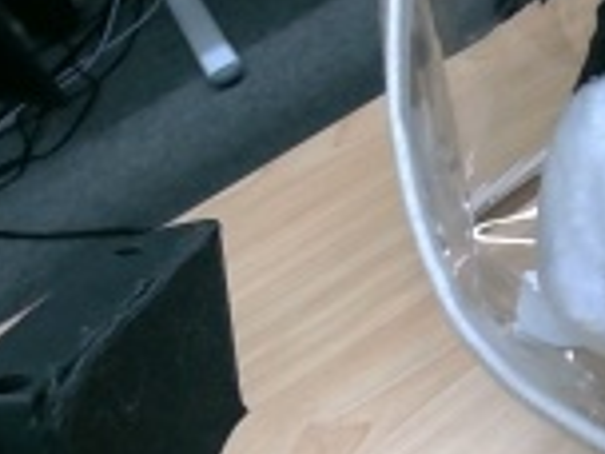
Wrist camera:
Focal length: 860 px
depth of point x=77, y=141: 1797 mm.
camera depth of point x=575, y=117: 247 mm.
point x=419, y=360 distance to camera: 365 mm.
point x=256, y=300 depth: 427 mm.
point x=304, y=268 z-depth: 428 mm.
